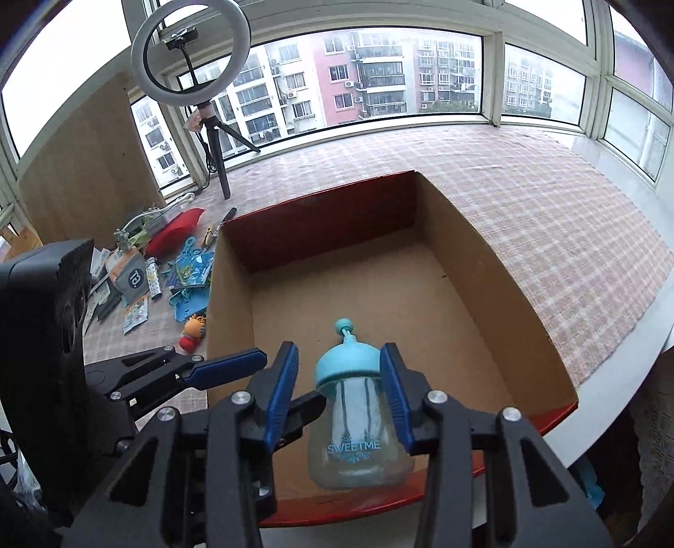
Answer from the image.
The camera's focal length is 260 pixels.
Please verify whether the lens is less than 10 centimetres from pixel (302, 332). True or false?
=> False.
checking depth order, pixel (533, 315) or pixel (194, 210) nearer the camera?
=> pixel (533, 315)
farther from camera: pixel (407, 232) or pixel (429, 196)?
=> pixel (407, 232)
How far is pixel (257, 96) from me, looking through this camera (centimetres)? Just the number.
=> 50.3
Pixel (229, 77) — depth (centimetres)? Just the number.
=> 33.2
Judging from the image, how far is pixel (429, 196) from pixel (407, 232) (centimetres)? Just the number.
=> 7.5
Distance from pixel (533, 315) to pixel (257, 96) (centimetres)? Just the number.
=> 69.2
